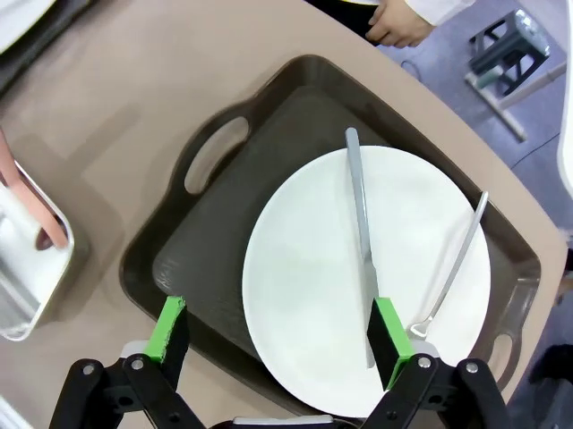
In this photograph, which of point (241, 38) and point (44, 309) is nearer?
point (44, 309)

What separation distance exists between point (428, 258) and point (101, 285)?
32.1cm

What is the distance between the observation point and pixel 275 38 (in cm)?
32.1

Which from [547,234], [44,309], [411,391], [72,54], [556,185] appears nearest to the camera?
[411,391]

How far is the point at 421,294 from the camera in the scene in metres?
0.307

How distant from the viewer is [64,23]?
0.280m

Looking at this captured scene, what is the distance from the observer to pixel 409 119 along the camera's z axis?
33.1 centimetres

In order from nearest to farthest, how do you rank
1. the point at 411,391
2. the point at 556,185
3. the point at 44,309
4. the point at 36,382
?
the point at 411,391
the point at 44,309
the point at 36,382
the point at 556,185

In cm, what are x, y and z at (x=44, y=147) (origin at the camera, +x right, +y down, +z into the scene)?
(-25.6, -7.6, 26.8)

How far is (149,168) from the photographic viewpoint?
284mm

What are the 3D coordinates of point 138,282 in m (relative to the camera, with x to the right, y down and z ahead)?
(-0.134, 0.056, 0.268)

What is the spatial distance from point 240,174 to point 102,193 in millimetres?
135

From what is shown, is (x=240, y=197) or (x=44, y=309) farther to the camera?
(x=240, y=197)

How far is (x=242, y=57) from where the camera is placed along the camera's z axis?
0.312m

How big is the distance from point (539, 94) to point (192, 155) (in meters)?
2.174

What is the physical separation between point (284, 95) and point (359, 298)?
213 millimetres

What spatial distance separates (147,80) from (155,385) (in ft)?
1.008

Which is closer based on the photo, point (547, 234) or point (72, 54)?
point (72, 54)

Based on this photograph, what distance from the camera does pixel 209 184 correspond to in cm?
29.1

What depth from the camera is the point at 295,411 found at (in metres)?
0.274

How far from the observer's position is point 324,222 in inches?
11.61

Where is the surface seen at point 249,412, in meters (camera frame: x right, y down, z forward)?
(-0.036, 0.182, 0.269)
